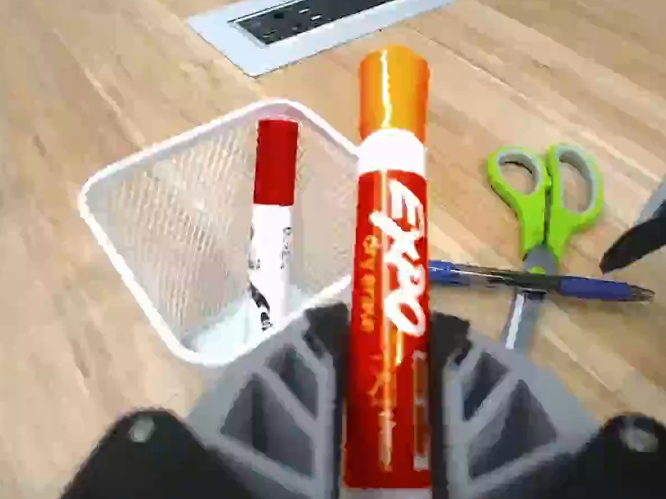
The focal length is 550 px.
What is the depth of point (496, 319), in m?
0.29
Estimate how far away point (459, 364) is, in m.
0.09
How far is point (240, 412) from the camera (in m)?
0.08
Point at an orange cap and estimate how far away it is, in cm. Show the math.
Position in the image: (393, 74)
Endpoints: (359, 91), (428, 94)
Span in the image = sqrt((428 - 359)^2 + (94 - 91)^2) = 69 px
Real span ≈ 1.7 cm
Depth = focal length * real span / span in the image = 550 * 1.7 / 69 = 13.6 cm
